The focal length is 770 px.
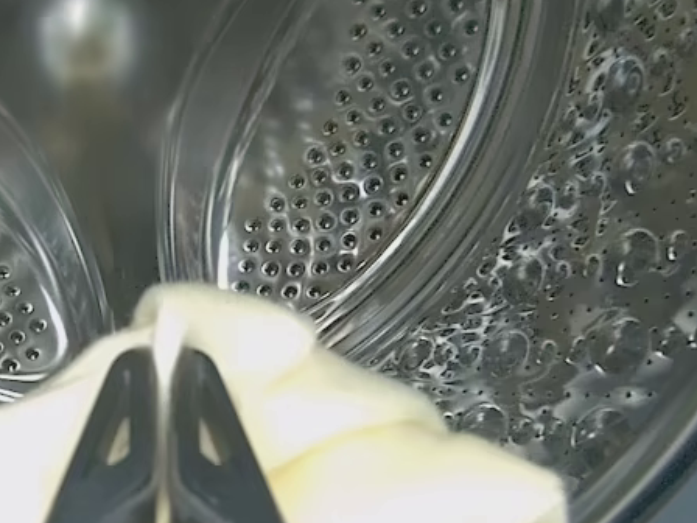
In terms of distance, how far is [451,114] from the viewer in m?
0.428

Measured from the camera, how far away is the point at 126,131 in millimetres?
386

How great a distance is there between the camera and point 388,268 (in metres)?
0.435

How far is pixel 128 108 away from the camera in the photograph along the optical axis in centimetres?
38.2

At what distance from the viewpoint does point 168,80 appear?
38.4cm

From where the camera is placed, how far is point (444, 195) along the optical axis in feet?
1.417

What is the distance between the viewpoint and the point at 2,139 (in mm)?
373

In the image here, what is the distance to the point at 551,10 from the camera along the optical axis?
0.407m

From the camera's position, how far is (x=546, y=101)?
40.9cm
